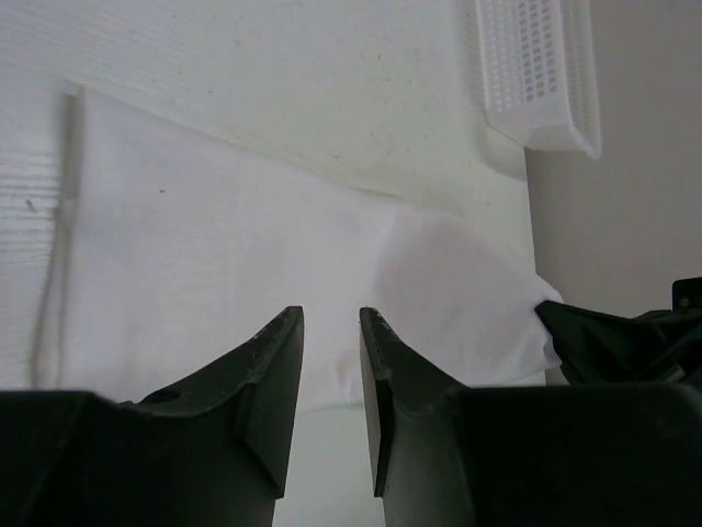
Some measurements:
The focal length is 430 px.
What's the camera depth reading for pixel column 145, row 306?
8.2 inches
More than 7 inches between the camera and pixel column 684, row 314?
yep
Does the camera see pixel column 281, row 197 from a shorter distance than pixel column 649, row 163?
yep
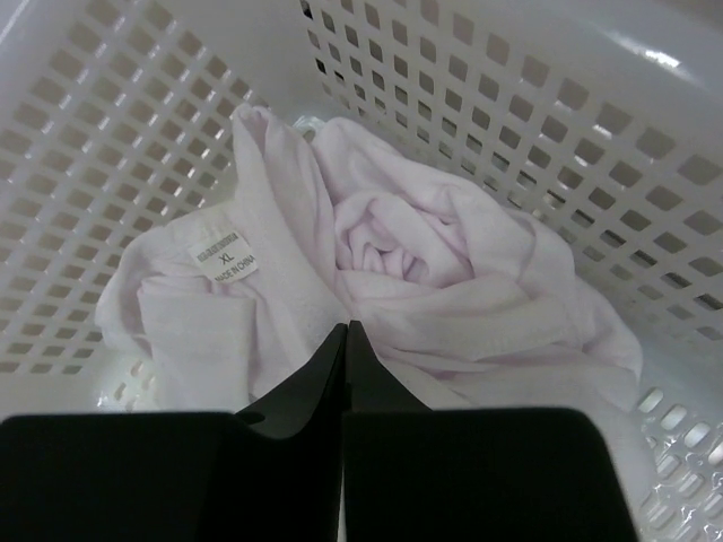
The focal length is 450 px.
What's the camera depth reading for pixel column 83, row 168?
6.3 inches
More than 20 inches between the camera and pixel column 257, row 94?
nope
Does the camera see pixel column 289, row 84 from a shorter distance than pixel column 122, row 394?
yep
